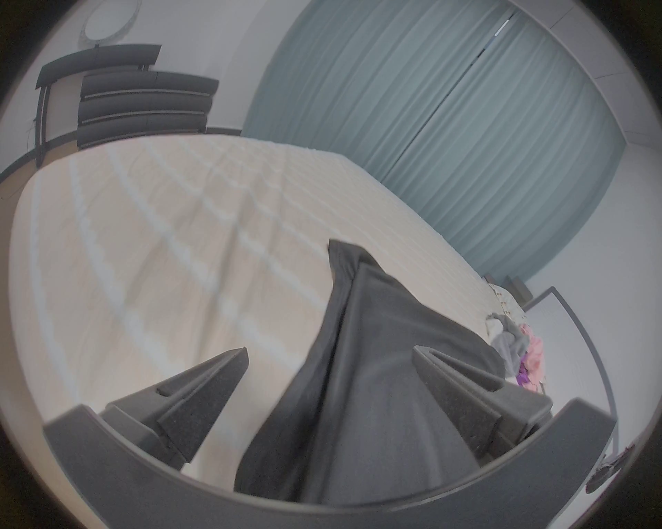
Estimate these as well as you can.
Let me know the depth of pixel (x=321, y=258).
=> about 263 millimeters
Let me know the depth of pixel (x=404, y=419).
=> about 150 millimeters
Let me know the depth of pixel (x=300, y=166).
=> about 508 millimeters
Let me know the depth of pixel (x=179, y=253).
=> about 148 millimeters
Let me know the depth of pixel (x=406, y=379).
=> about 187 millimeters
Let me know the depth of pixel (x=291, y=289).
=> about 200 millimeters
